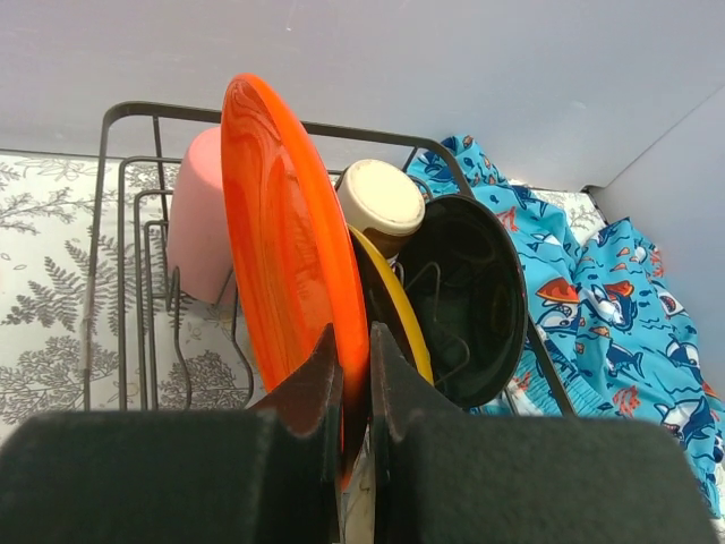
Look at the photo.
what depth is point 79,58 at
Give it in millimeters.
317 mm
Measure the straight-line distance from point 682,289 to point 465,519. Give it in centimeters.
69.9 cm
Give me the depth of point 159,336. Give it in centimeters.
31.2 cm
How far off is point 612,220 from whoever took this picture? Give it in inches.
26.6 in
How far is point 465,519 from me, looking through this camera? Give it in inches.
1.2 in
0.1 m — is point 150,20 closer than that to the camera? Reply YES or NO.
NO
